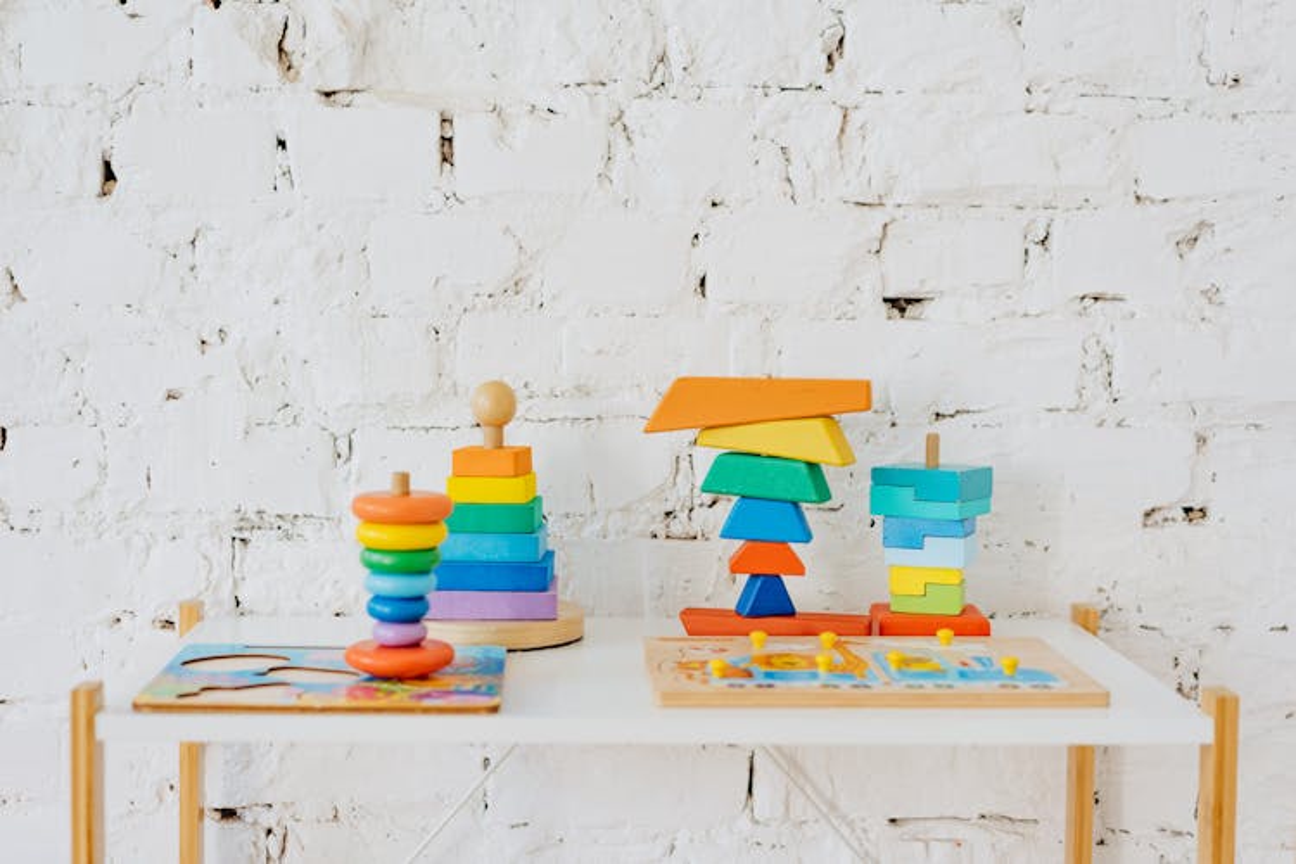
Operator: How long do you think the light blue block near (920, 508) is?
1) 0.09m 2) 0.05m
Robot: 1
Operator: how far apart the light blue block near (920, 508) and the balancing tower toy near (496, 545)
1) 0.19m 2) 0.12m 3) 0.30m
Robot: 3
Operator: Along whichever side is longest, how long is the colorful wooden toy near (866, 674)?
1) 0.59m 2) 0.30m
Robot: 2
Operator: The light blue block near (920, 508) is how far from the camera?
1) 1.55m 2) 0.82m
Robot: 1
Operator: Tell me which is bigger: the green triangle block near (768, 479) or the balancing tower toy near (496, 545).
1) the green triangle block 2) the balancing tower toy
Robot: 2
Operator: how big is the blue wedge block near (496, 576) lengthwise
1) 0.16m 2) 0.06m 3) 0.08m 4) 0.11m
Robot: 3
